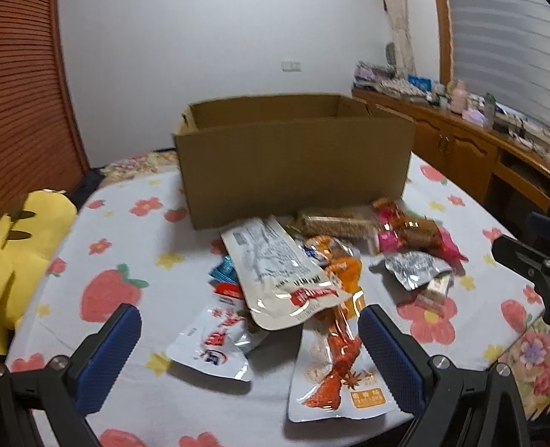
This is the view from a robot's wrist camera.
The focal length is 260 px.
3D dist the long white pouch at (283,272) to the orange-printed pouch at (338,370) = 9.2 cm
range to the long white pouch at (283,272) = 21.5 cm
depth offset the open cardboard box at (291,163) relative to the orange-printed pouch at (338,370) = 14.4 cm
